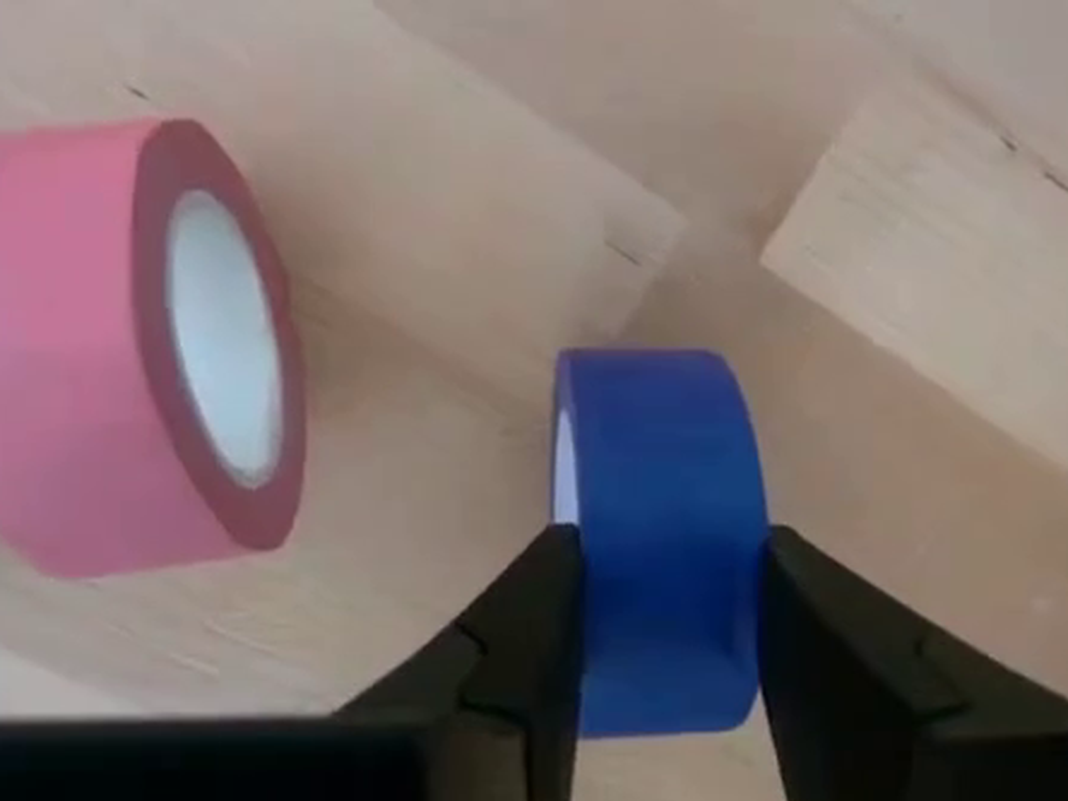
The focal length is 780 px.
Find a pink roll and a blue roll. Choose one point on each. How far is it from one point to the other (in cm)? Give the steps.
Pink roll: at (99, 349), depth ≈ 8.2 cm
Blue roll: at (662, 482), depth ≈ 9.8 cm
Gap across the image ≈ 6.2 cm
Depth gap = 9.8 − 8.2 = 1.6 cm
Straight-line distance = √(gap across the image² + depth gap²) = √(6.2² + 1.6²) = 6.4 cm
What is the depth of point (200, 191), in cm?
10.6
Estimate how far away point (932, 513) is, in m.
0.171
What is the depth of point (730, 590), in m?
0.097
